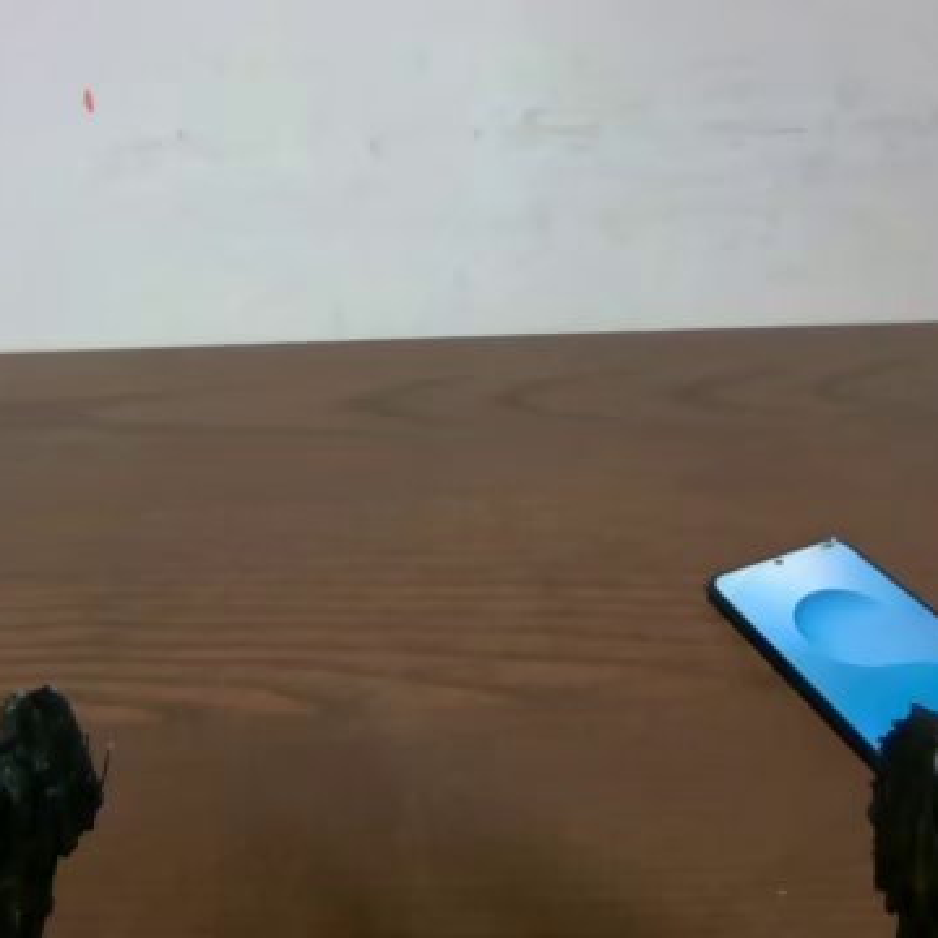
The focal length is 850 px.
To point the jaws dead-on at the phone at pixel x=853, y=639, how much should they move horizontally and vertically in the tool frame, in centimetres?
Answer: right: 14.7 / down: 13.5
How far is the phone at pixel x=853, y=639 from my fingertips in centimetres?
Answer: 28.3
